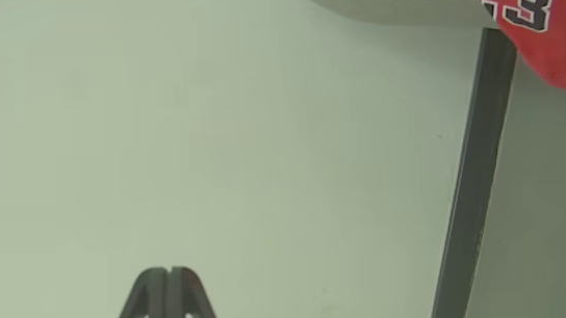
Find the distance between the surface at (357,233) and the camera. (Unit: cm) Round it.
About 70 centimetres
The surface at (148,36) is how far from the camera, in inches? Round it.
About 22 inches
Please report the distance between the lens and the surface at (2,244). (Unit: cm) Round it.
About 55 centimetres
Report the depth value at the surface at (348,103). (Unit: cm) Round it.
About 65 centimetres
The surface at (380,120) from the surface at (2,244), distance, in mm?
About 472 millimetres
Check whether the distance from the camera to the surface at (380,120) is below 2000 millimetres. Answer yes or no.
Yes
